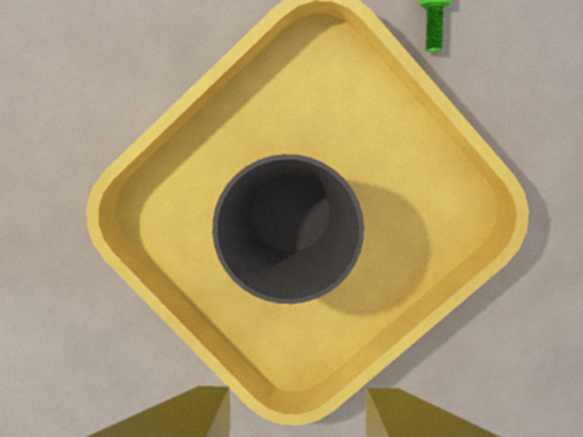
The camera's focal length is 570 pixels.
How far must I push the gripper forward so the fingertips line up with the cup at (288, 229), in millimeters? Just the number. 281
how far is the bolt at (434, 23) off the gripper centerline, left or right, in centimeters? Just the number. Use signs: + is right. 9.0
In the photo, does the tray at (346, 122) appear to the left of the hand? Nope
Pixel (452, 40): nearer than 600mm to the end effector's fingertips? Yep
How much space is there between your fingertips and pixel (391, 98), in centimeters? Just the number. 30.6
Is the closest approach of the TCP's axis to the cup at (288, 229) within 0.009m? Nope
